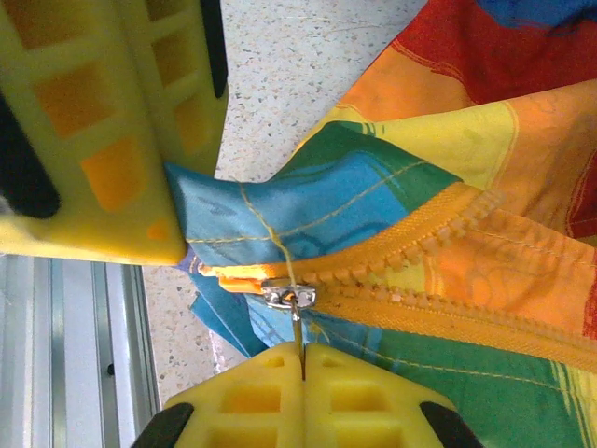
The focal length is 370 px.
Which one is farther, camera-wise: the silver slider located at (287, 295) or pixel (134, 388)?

The more distant is pixel (134, 388).

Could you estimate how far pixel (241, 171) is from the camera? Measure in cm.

23.4 cm.

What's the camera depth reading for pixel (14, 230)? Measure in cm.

Roughly 4.4 cm.

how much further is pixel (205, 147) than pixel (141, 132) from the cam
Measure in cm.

About 2.0 cm.

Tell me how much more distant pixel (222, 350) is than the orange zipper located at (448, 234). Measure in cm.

Pixel (222, 350) is 11.9 cm farther back.

